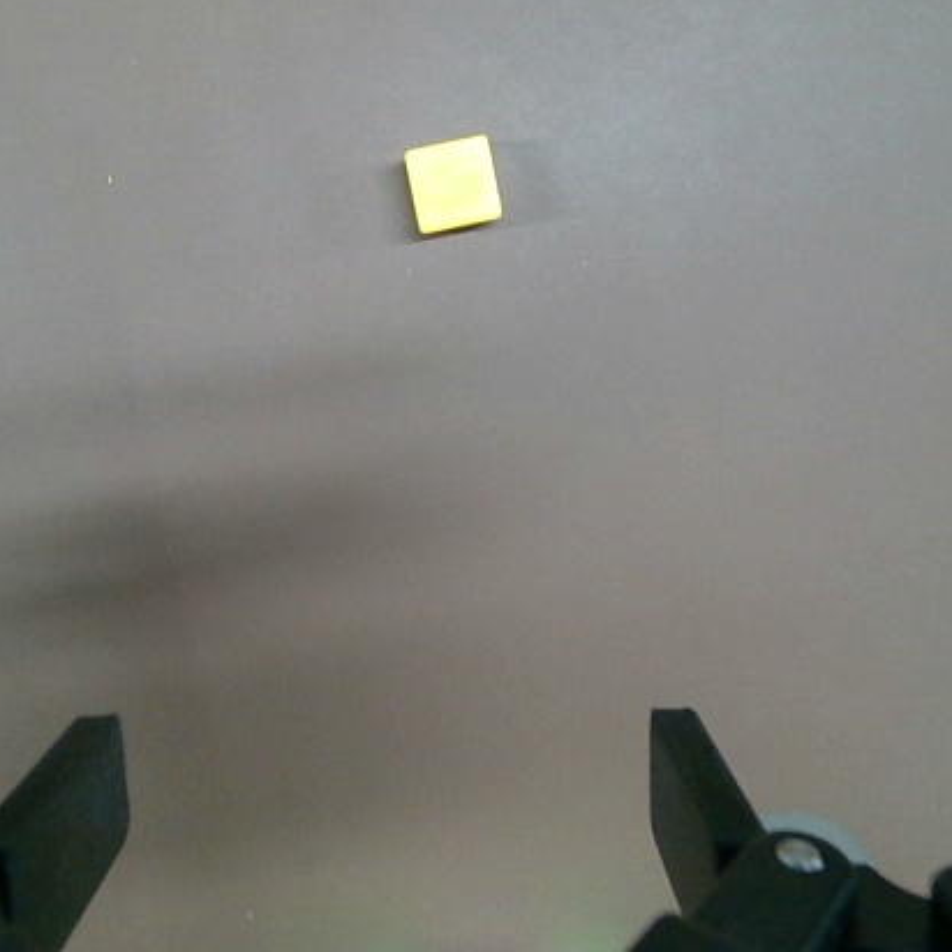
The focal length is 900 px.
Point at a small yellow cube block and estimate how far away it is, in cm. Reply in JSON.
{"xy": [454, 179], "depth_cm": 52.8}
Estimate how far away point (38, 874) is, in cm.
11.9
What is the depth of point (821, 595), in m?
0.62
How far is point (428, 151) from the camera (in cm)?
52.6
